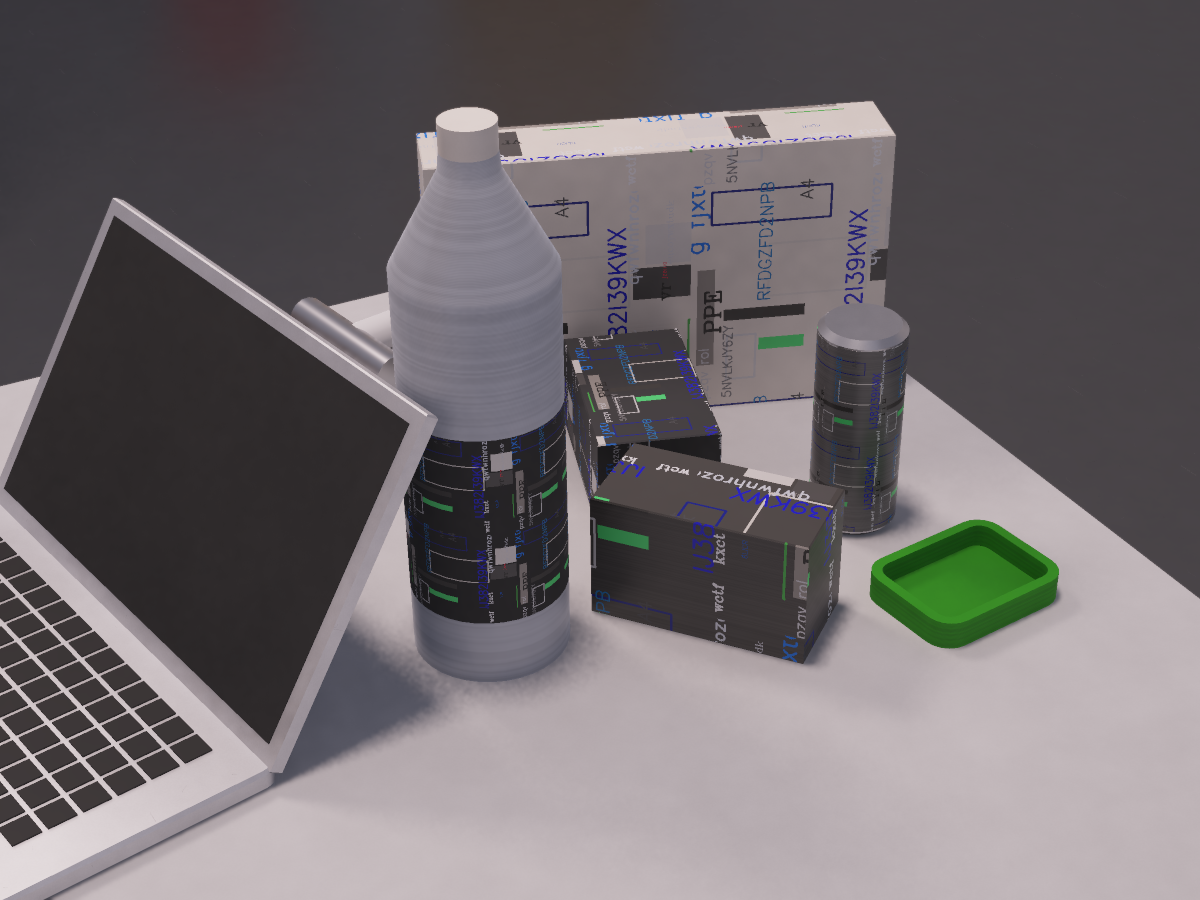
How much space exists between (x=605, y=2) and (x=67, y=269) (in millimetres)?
1375

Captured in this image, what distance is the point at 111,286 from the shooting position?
1.205 m

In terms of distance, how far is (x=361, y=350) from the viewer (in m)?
1.379

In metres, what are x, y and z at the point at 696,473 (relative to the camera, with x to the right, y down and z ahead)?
(0.054, 0.013, 1.145)

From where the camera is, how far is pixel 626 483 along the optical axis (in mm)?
1137

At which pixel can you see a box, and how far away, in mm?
[716, 551], 1108 mm

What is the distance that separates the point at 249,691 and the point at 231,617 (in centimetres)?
4.4

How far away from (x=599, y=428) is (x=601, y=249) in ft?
0.435

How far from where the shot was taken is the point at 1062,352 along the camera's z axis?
2.801 metres

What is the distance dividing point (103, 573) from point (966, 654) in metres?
0.488

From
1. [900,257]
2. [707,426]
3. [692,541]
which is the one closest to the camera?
[692,541]

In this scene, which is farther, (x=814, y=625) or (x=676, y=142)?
(x=676, y=142)

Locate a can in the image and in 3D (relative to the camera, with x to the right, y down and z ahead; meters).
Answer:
[860, 410], at (0.150, -0.023, 1.177)

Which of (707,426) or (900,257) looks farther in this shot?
(900,257)

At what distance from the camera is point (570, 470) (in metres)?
1.293

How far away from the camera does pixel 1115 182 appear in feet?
10.697

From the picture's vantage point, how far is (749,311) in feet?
4.336

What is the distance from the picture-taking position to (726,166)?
1.264m

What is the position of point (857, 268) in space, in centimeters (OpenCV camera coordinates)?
(16.6, -11.7, 131.7)
